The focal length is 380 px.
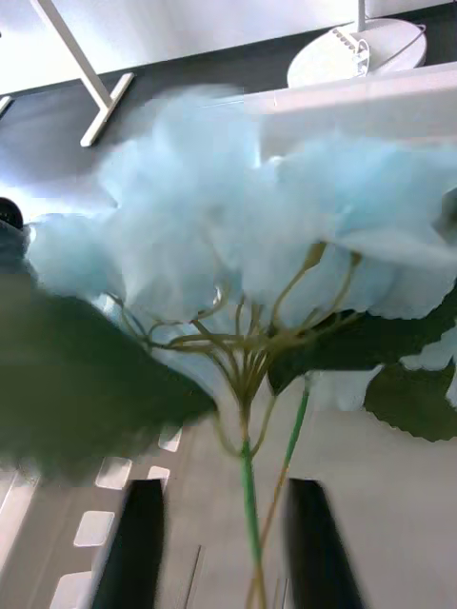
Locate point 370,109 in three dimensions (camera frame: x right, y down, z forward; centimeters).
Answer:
(7.4, -10.1, 19.0)

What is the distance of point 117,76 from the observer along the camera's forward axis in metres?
2.275

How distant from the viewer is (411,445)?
0.201 meters

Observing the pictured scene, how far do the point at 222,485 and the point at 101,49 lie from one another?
8.511ft

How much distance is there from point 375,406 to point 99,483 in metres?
0.154

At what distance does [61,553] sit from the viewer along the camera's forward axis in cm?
15.8

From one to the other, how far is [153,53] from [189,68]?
0.242 meters

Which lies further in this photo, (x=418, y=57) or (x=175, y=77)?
(x=175, y=77)

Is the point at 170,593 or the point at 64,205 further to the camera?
the point at 64,205

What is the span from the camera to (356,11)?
1.589 m

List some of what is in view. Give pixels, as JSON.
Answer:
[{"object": "blue flower", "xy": [258, 239]}]

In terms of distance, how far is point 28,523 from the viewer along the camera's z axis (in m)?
0.149

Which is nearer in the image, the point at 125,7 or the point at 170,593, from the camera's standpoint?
the point at 170,593

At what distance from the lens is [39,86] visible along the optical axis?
258.0 cm

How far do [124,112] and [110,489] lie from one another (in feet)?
7.467

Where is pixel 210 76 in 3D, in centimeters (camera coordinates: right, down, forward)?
(-8.0, -118.8, 192.4)

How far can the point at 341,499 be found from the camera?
20.0 cm

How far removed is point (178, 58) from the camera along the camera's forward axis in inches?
82.13
